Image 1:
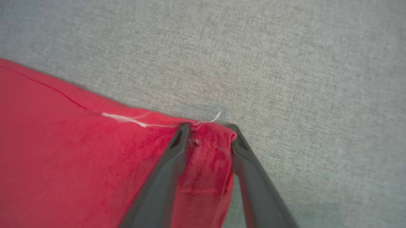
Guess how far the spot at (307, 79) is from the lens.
about 0.100 meters

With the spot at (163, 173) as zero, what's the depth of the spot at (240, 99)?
about 0.030 meters

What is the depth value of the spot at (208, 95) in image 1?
about 0.101 meters

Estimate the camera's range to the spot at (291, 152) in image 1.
about 0.096 meters

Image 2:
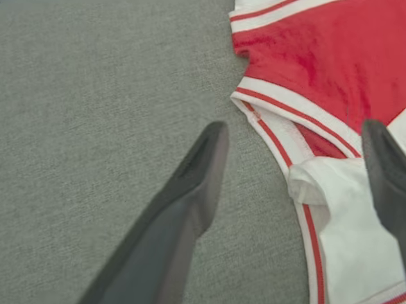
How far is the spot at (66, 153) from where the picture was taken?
about 0.242 meters

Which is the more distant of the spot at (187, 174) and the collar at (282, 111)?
the collar at (282, 111)

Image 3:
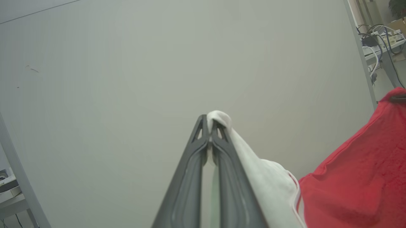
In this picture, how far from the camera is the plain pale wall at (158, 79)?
about 0.424 meters

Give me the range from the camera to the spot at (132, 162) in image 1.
about 0.101 meters

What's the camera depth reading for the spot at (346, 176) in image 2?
about 0.180 meters

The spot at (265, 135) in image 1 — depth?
about 0.098 meters

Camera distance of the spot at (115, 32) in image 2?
about 0.270 meters

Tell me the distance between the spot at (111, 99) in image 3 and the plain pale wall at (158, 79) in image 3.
about 0.139 meters

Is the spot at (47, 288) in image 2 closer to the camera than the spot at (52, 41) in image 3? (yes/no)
yes

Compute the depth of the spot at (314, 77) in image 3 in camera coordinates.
about 0.506 meters

